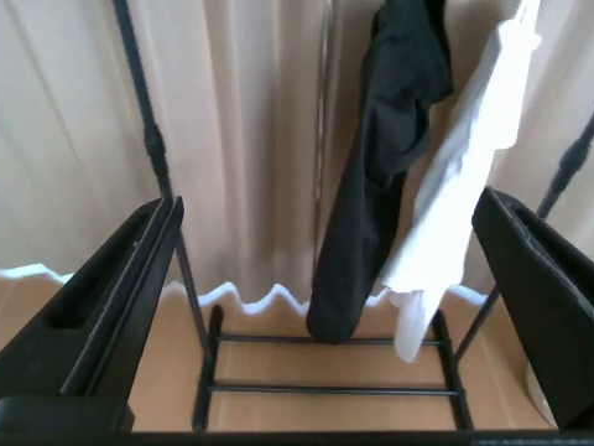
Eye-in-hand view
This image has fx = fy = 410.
The range from the camera to point (241, 252) is 1.3 m.
In camera coordinates, point (68, 264) has a depth of 1.4 m.
The actual distance between point (230, 376) and point (68, 264) is close to 0.7 m.
